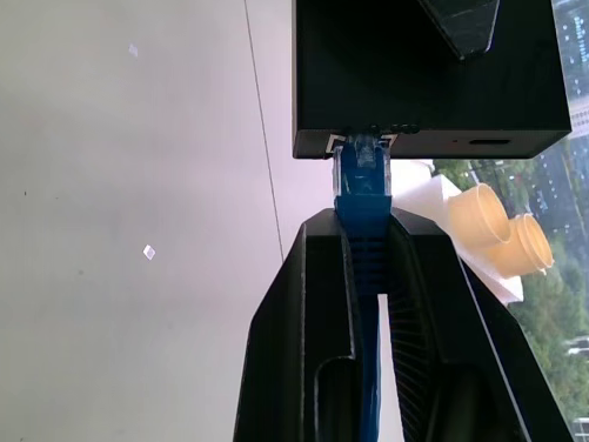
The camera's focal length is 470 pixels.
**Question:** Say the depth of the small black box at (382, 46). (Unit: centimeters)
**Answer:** 9.3 centimeters

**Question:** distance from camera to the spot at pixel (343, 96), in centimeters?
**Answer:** 9.2 centimeters

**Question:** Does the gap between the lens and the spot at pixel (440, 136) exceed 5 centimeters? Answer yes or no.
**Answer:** yes

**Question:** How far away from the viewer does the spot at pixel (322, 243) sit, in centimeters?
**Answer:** 7.8 centimeters

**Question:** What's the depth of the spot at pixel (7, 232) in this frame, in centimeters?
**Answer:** 16.9 centimeters

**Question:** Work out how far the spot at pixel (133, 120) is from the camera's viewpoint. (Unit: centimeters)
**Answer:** 23.7 centimeters

